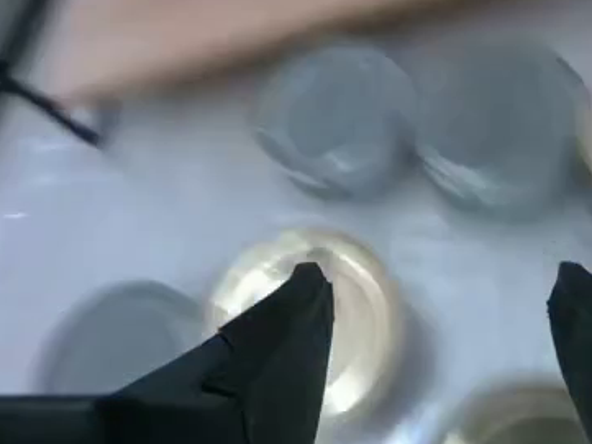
Operator: Give me the range from the camera to the spot at (45, 267).
Robot: 35.8 cm
Operator: distance the spot at (396, 426) and the spot at (123, 371)
Robot: 12.9 cm
Operator: What's the z-distance of the spot at (128, 10) from the camera?
Robot: 35.4 cm
Operator: In terms of distance to the camera, which is greater: the spot at (123, 371) or the spot at (361, 27)?
Robot: The spot at (361, 27)
Operator: Does the spot at (351, 372) sit beyond the 37 cm mark from the camera? (Y/N)
Robot: N
Operator: Could you estimate how far the spot at (396, 426) is from the camera?
Robot: 23.8 cm
Operator: What's the as-the-crow-flies distance from the spot at (474, 348) to the spot at (361, 27)?
Robot: 21.8 cm
Operator: From this vantage point, how far off is the spot at (474, 348)?
Robot: 23.7 cm
